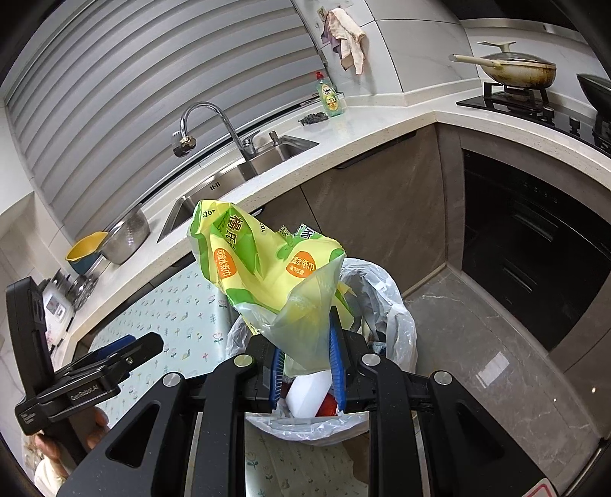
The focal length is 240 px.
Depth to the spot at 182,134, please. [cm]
Approximately 64.1 cm.
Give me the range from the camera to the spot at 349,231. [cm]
Depth: 72.0 cm.
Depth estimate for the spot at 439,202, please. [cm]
79.7 cm or so.
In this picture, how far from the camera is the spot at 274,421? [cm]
It's 21.6 cm away.
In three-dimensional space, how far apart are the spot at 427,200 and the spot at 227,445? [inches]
About 35.3 in, straight-line.
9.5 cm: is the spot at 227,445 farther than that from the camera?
no
